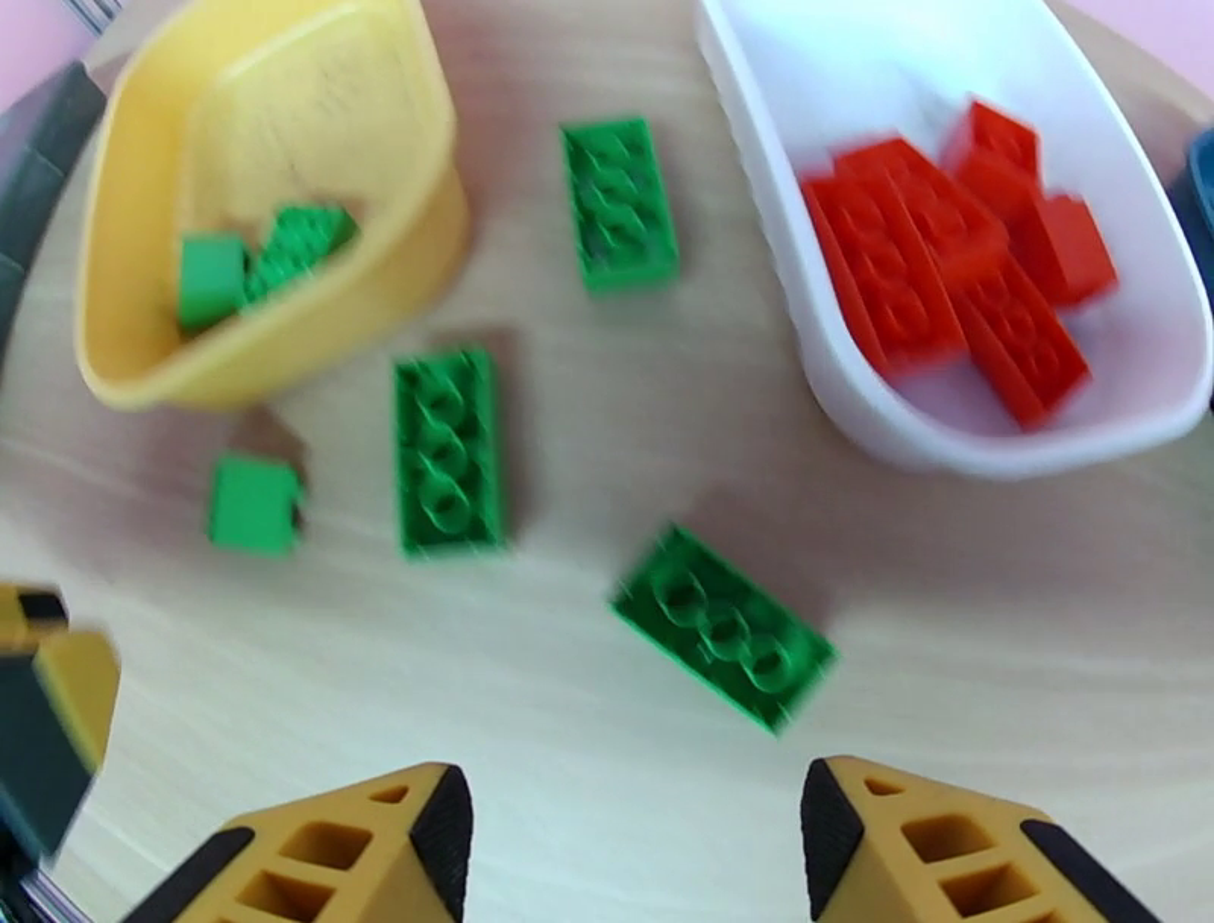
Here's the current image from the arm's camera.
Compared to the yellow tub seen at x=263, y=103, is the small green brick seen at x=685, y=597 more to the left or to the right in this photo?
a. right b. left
a.
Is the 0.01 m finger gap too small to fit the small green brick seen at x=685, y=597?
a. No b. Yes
b.
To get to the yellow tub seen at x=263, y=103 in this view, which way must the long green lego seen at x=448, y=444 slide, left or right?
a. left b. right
a.
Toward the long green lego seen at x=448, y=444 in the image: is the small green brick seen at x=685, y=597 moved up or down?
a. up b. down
a.
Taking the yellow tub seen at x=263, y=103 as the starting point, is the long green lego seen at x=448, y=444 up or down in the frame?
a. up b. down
b.
